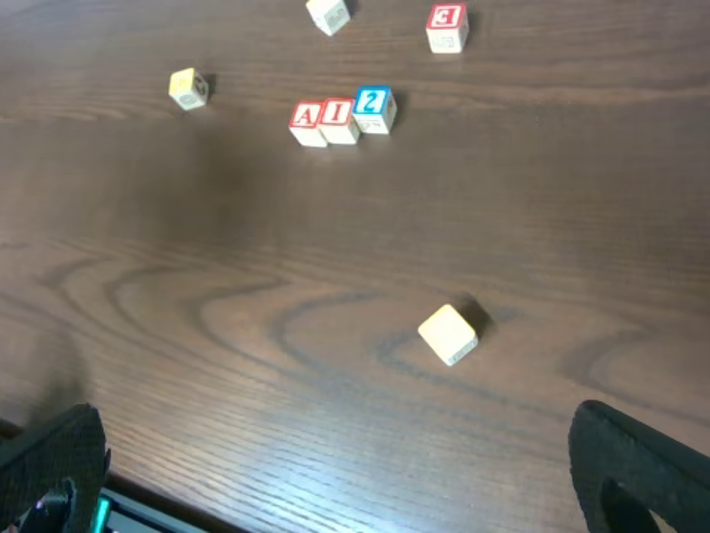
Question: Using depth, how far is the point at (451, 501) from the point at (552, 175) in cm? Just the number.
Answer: 25.6

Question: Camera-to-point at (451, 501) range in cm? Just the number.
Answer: 33.3

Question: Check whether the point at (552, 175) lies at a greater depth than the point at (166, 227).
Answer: nope

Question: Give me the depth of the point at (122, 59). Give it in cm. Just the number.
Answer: 62.6

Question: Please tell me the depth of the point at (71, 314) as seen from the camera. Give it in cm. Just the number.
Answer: 50.4

